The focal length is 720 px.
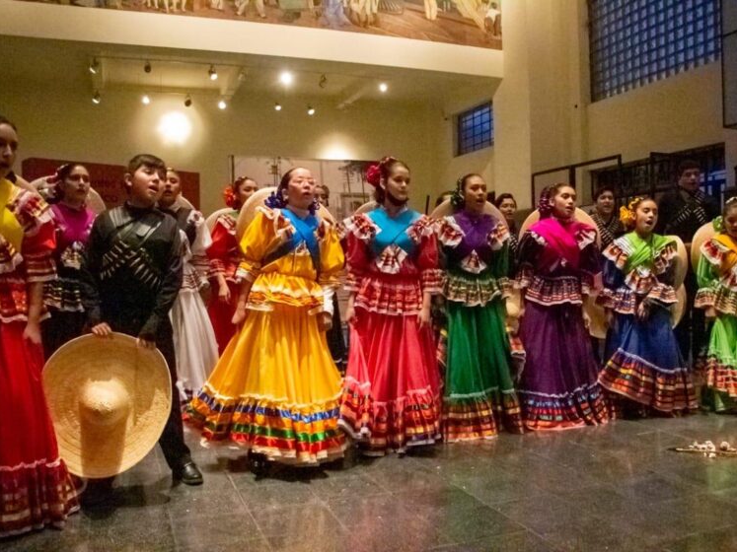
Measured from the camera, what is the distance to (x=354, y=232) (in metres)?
4.21

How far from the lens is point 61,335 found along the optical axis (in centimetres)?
408

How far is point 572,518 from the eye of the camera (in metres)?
3.11

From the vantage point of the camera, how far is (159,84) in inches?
453

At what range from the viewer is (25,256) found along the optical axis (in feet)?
10.1

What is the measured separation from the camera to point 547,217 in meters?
4.94

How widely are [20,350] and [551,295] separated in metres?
3.24

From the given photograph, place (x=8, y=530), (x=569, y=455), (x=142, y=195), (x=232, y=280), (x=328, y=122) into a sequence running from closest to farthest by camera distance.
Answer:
1. (x=8, y=530)
2. (x=142, y=195)
3. (x=569, y=455)
4. (x=232, y=280)
5. (x=328, y=122)

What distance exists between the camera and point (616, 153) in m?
10.3

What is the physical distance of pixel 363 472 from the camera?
151 inches

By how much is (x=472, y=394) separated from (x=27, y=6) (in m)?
7.05

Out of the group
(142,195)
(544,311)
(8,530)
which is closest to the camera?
(8,530)

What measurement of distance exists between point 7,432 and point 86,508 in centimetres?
58

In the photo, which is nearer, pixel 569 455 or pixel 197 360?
pixel 569 455

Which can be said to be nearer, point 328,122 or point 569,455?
point 569,455

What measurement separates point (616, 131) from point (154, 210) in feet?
27.8

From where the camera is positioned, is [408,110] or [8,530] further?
[408,110]

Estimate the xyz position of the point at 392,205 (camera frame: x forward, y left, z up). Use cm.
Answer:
(430, -14, 42)

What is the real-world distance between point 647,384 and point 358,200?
8.06 m

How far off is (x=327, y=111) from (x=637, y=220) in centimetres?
850

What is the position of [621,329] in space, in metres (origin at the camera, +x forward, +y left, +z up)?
(5.18, -1.83, -0.39)

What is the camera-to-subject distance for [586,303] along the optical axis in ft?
17.6

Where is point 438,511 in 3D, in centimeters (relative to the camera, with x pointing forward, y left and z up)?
(323, -32, -106)
